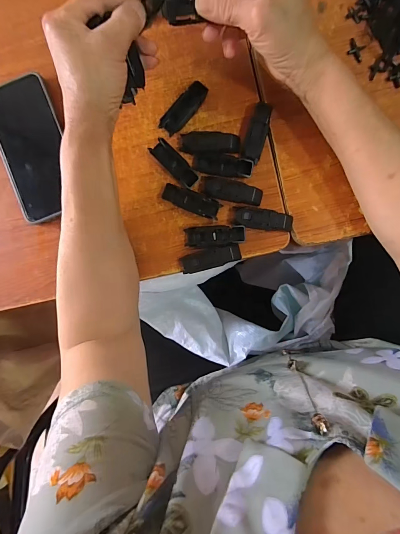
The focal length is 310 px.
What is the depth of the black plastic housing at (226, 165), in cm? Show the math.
Edges: (192, 162), (253, 169)
Actual size ≈ 6.8 cm
Size in the image = √((253 - 192)² + (169 - 162)²) = 61 px
Depth = focal length · actual size / size in the image = 310 · 6.8 / 61 = 34.6 cm
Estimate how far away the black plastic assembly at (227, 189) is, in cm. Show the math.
Edges: (200, 184), (262, 196)
Actual size ≈ 7.2 cm
Size in the image = √((262 - 200)² + (196 - 184)²) = 63 px
Depth = focal length · actual size / size in the image = 310 · 7.2 / 63 = 35.4 cm
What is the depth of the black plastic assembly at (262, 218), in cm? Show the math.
Edges: (232, 215), (292, 224)
Actual size ≈ 6.9 cm
Size in the image = √((292 - 232)² + (224 - 215)²) = 61 px
Depth = focal length · actual size / size in the image = 310 · 6.9 / 61 = 35.1 cm
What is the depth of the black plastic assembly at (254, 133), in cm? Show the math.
Edges: (266, 103), (248, 160)
Actual size ≈ 6.7 cm
Size in the image = √((266 - 248)² + (160 - 103)²) = 60 px
Depth = focal length · actual size / size in the image = 310 · 6.7 / 60 = 34.6 cm
